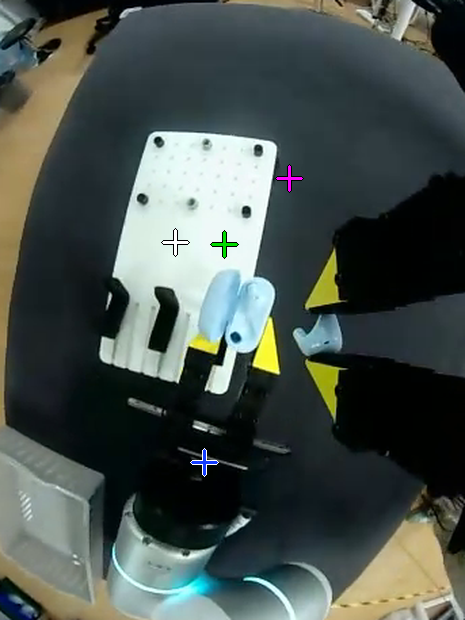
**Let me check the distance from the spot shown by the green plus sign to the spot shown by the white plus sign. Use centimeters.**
It's about 5.4 centimeters.

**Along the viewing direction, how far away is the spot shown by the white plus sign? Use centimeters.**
Around 30.8 centimeters.

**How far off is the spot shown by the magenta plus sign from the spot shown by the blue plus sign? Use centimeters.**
Around 29.8 centimeters.

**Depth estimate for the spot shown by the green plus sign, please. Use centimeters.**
About 30.4 centimeters from the camera.

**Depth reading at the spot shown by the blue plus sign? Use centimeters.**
18.9 centimeters from the camera.

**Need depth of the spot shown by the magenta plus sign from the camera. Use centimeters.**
The spot shown by the magenta plus sign sits about 30.1 centimeters away.

